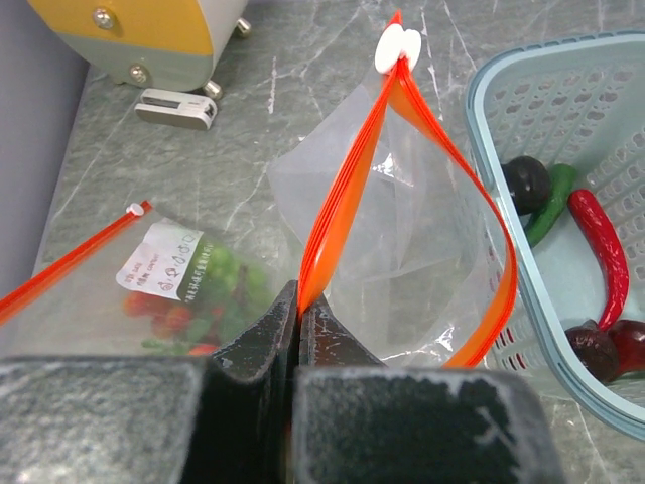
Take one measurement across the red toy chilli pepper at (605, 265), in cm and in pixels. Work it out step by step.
Physical span ~ 13.7 cm
Edges: (586, 189), (618, 317)
Apparent span = sqrt((618 - 586)**2 + (317 - 189)**2) = 132 px
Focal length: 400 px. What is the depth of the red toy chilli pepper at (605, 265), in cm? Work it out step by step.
Distance from the camera = focal length * physical span / apparent span = 400 * 13.7 / 132 = 41.5 cm
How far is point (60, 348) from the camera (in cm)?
26.4
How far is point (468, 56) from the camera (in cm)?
54.7
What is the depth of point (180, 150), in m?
0.517
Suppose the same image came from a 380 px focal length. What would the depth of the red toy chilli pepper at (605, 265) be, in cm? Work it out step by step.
Distance from the camera = focal length * physical span / apparent span = 380 * 13.7 / 132 = 39.4 cm
